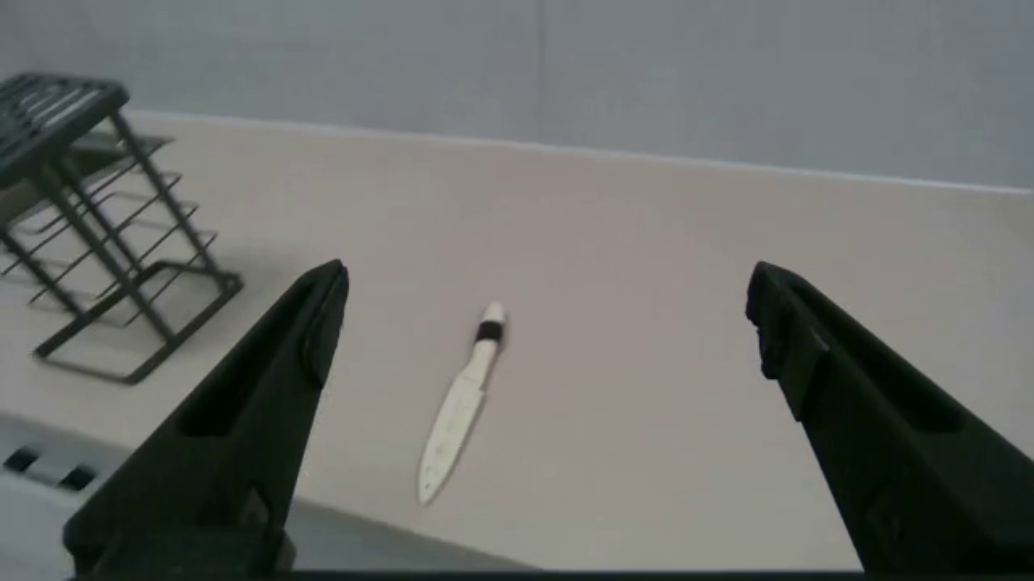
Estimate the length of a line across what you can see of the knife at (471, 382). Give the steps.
Real size: about 17.9 cm
Edge pixels: (419, 501), (504, 310)
Apparent size = sqrt((504 - 419)^2 + (501 - 310)^2) = 209 px
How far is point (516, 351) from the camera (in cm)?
46.4
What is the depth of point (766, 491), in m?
0.364
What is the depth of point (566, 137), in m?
0.755
